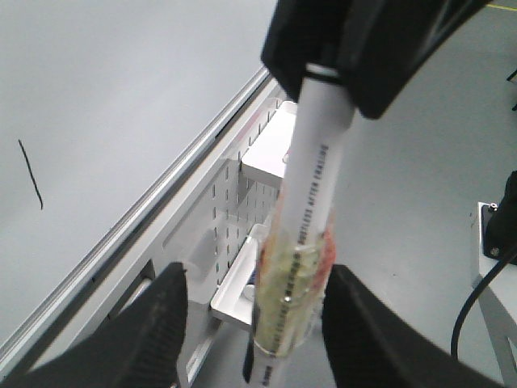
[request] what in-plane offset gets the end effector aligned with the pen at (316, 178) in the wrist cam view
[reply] 0.6 inches right and 1.4 inches up, roughly.
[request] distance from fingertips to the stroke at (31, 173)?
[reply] It's 6.8 inches.
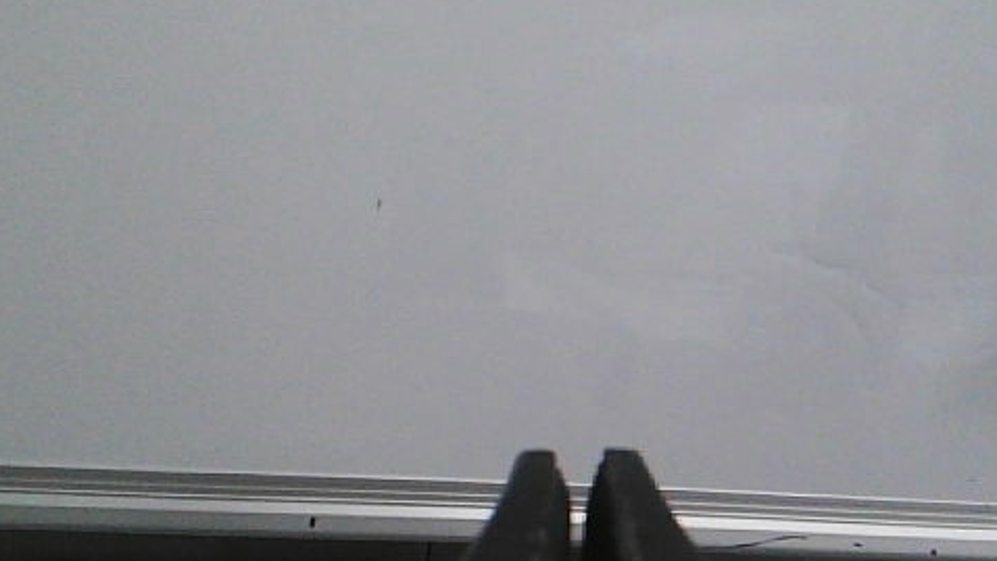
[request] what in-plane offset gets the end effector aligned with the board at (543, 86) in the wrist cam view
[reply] 0.3 inches left and 0.5 inches up, roughly.
